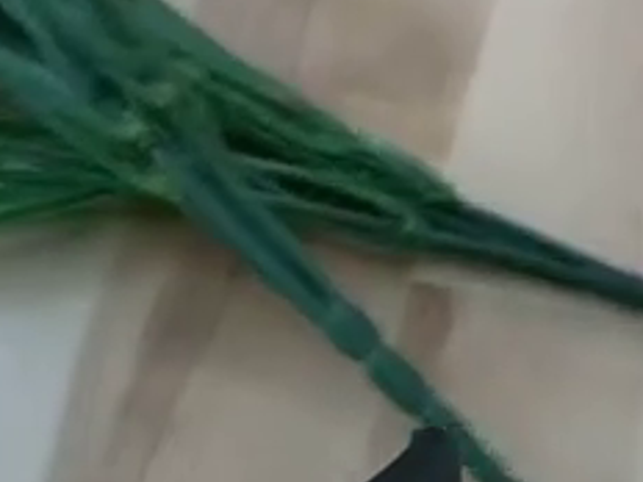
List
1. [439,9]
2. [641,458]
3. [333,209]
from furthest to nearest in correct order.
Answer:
[439,9] > [333,209] > [641,458]

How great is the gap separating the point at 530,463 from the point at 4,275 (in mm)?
99

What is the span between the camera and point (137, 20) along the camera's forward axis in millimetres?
163

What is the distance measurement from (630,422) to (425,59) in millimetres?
80

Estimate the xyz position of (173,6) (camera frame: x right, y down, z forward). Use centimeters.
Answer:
(-2.8, -4.6, 18.9)

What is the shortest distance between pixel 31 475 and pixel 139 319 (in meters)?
0.030

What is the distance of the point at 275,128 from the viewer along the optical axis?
16.1 cm

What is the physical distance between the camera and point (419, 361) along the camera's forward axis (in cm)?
14.9

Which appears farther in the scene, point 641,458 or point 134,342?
point 134,342

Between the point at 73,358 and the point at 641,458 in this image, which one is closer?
the point at 641,458

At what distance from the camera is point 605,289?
14.7cm

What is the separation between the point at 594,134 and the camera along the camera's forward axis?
6.36 inches

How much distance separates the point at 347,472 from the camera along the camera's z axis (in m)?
0.143

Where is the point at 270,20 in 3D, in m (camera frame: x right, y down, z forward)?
(-0.009, -0.043, 0.186)

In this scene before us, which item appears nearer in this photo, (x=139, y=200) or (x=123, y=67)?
(x=123, y=67)

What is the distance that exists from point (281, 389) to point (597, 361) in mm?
53

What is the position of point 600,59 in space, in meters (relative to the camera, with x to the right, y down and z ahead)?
(0.053, -0.035, 0.168)

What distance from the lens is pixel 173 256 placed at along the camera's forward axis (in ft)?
0.548

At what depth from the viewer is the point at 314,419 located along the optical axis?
0.148 meters

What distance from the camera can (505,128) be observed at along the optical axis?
6.52 inches

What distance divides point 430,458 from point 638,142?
8.9 cm

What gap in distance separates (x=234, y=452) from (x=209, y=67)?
2.72 inches

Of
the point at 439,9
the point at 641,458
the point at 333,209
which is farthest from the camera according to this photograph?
the point at 439,9
